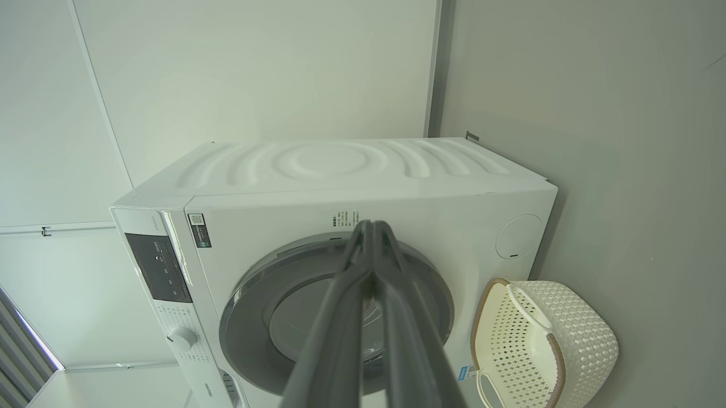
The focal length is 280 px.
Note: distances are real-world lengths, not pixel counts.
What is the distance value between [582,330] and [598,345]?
0.03 m

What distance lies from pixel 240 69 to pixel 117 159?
1.619 feet

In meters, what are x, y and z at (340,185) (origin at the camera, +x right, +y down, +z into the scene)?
(-0.034, -0.029, 0.455)

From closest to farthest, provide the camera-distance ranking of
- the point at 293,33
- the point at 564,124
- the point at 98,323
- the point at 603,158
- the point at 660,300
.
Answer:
1. the point at 660,300
2. the point at 603,158
3. the point at 564,124
4. the point at 293,33
5. the point at 98,323

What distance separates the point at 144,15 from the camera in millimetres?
724

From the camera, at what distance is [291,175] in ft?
1.56

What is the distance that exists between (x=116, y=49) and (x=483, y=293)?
3.681ft

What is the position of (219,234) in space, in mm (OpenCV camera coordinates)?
(-201, 45, 396)

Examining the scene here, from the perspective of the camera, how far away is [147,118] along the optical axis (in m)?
0.84

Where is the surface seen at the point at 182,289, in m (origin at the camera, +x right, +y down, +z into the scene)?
(-0.283, 0.137, 0.439)

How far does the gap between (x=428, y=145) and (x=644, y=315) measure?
0.49 m

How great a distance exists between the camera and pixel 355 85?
901 mm

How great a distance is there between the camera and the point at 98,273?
3.372 ft

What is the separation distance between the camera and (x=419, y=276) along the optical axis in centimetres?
46.8

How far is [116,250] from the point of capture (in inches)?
39.59

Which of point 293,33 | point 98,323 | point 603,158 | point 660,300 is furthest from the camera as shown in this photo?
point 98,323

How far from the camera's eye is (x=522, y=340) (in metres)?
0.61

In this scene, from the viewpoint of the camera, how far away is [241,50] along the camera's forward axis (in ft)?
2.63

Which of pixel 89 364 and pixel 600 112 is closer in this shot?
pixel 600 112

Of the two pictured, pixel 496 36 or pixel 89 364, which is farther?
pixel 89 364

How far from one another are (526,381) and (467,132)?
2.162 feet

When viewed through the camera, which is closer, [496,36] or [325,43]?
[496,36]

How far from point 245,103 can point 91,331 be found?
1.19 m
